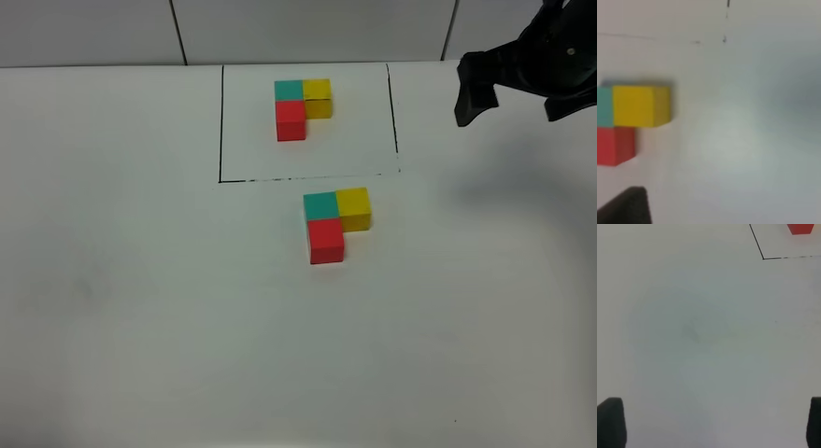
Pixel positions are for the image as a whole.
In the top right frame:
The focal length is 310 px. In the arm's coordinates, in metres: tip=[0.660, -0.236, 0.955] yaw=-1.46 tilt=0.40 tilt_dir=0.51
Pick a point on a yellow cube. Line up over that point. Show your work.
Yellow cube: pixel (639, 105)
Spot straight below the gripper: (778, 144)
Error right in the picture ≈ -0.129 m
Error up in the picture ≈ 0.038 m
Picture right, in the arm's axes = (cos(yaw), sin(yaw)) = (cos(-1.46), sin(-1.46)) = (0.111, -0.994)
Picture up, in the arm's axes = (-sin(yaw), cos(yaw)) = (0.994, 0.111)
Move = error right × picture right + error up × picture up = -0.129 × (0.111, -0.994) + 0.038 × (0.994, 0.111) = (0.023, 0.132) m
Goal = tip + move = (0.660, -0.236) + (0.023, 0.132) = (0.683, -0.104) m
Distance to move = √(0.023² + 0.132²) = 0.134 m
Lined up before the move (within 0.02 m)? 0.134 ≥ 0.02, so no
